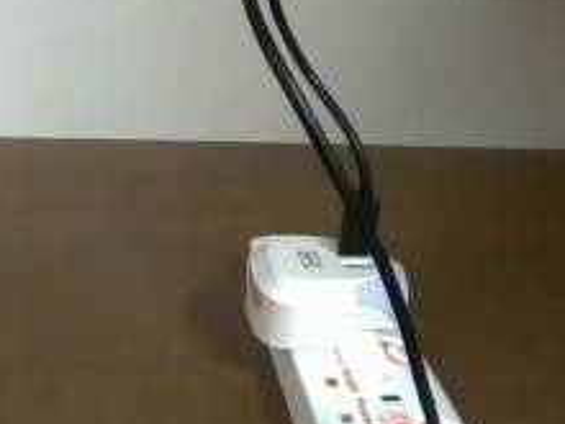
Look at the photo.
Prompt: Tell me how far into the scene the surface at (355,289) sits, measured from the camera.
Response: 37.5 cm, roughly.

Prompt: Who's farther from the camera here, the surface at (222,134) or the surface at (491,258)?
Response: I think the surface at (222,134).

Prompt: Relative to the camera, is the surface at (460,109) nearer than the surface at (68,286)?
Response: no

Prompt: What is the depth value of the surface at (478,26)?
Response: Maybe 65.0 cm.

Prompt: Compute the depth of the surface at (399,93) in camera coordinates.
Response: Around 66.1 cm.

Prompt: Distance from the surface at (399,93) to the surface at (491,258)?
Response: About 17.6 cm, straight-line.

